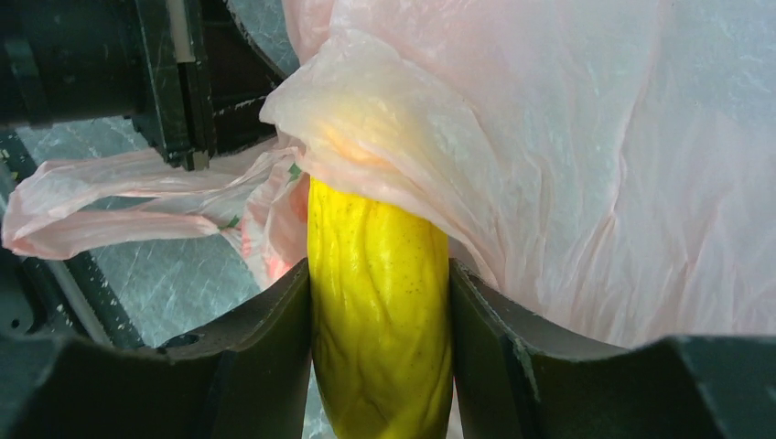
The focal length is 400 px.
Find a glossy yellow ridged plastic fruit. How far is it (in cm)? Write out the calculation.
Position in the image: (375, 247)
Endpoints: (313, 311), (449, 305)
Apparent span = sqrt((449 - 313)^2 + (311 - 305)^2) = 136 px
Real span: about 4.0 cm
Depth = focal length * real span / apparent span = 400 * 4.0 / 136 = 11.8 cm
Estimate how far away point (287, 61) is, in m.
0.275
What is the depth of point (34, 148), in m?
0.303
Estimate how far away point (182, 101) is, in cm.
16.2
